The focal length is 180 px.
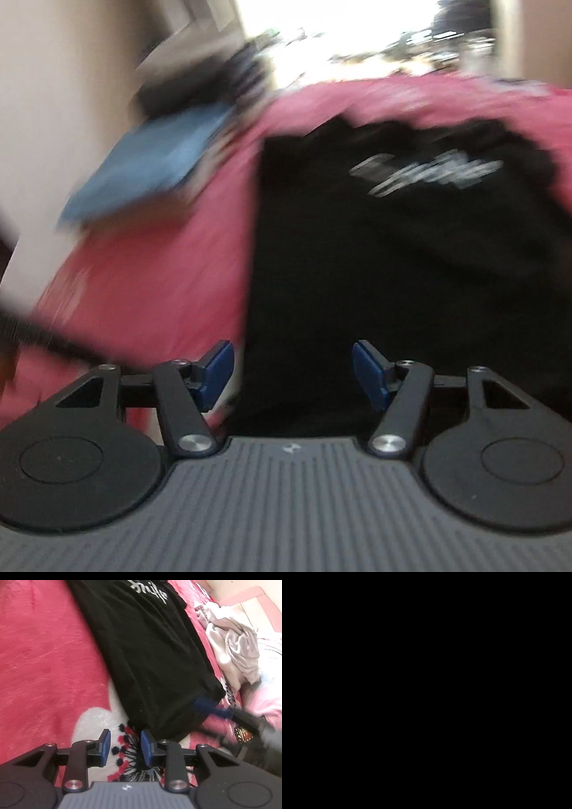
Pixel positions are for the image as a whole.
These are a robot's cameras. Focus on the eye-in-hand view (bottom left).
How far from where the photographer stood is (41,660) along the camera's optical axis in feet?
0.544

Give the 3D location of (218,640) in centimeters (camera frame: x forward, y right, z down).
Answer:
(66.3, 32.8, -22.4)

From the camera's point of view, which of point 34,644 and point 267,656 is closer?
point 34,644

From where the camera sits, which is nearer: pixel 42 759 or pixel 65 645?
pixel 42 759

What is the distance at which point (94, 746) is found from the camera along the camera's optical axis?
100 mm

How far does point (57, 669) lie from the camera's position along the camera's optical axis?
17.9 cm

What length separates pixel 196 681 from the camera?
402mm

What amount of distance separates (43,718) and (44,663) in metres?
0.059

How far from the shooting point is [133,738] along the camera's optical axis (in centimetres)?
23.8

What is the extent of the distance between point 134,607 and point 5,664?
0.251 metres

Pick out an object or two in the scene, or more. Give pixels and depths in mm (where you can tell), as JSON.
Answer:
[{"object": "black T-shirt", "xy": [143, 642], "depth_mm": 298}, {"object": "crumpled white garment", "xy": [235, 649], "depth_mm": 632}, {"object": "pink blanket", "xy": [6, 653], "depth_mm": 135}, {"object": "small colourful card", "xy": [242, 734]}, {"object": "pink striped pillow", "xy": [278, 684]}]

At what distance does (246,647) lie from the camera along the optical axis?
0.629 metres

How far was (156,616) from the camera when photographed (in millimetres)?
358

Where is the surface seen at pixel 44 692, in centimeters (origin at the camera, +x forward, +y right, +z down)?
(16.2, -9.9, -0.2)

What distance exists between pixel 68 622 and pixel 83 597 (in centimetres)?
5.2

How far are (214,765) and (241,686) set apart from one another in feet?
2.847

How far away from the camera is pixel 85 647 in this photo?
217 mm

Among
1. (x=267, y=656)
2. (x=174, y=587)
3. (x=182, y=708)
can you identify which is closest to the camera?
(x=182, y=708)
